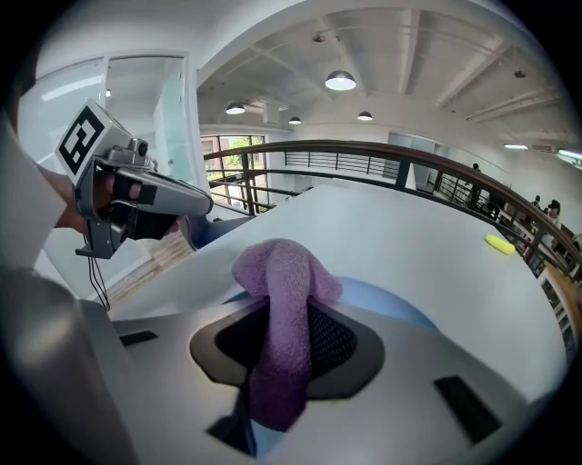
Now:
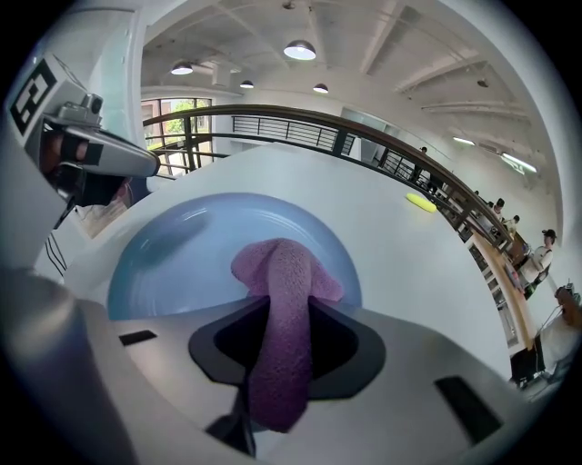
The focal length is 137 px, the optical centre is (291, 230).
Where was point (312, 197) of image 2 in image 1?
[399, 261]
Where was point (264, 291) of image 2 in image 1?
on the gripper
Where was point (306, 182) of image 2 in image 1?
[386, 235]
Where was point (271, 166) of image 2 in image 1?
[340, 213]
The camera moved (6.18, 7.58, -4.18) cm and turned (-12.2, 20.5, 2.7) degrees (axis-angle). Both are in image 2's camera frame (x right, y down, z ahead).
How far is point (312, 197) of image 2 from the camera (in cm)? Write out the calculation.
Match in image 1: (399, 261)
Lens distortion: too large to triangulate
Depth by eye ~ 31.6 cm
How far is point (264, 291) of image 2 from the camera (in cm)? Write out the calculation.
Match in image 1: it moves with the camera, so can't triangulate
Depth by eye ~ 11.4 cm
